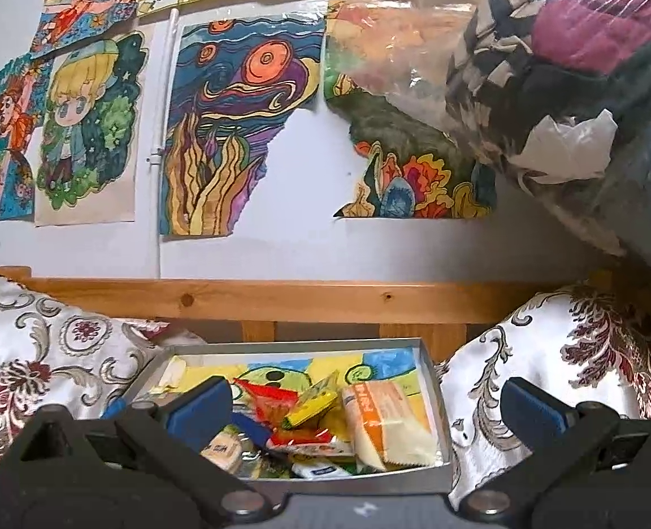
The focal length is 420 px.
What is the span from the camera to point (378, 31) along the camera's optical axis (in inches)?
23.02

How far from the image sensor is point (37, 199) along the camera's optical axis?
697 millimetres

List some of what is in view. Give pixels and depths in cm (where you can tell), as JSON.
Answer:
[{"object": "orange-and-white packet", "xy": [391, 421], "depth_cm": 30.8}, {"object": "yellow packet", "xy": [313, 405], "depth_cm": 36.4}, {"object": "wooden rail", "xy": [261, 302], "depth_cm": 57.5}, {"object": "grey metal tray", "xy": [306, 484]}, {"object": "red wrapper", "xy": [272, 404], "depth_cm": 42.1}]

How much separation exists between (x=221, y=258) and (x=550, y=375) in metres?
0.499

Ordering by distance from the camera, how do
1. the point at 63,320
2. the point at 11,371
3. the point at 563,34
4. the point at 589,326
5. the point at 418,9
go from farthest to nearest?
the point at 418,9 > the point at 63,320 > the point at 11,371 > the point at 589,326 > the point at 563,34

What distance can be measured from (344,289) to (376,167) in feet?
0.633

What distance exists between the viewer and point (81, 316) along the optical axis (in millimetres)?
500

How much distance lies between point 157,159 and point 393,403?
54.9 cm

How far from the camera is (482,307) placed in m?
0.534

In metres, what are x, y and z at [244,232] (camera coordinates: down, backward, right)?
(-0.050, -0.645, -0.125)

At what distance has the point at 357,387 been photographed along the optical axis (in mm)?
382

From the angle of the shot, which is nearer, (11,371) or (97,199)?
(11,371)

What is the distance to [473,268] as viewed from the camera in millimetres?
602

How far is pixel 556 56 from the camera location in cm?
28.0

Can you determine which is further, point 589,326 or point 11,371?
point 11,371

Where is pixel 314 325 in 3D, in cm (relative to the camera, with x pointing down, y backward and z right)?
(8.3, -56.8, -1.5)

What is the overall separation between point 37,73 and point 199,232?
1.871 feet

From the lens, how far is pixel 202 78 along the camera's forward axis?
2.090 feet
